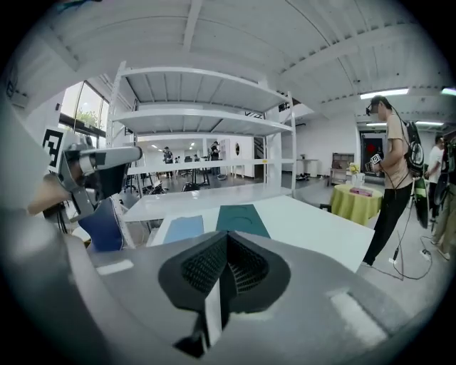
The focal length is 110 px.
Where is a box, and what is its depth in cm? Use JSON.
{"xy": [242, 217], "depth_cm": 36.8}
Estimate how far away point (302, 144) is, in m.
4.15
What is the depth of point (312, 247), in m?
0.26
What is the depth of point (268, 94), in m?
1.06
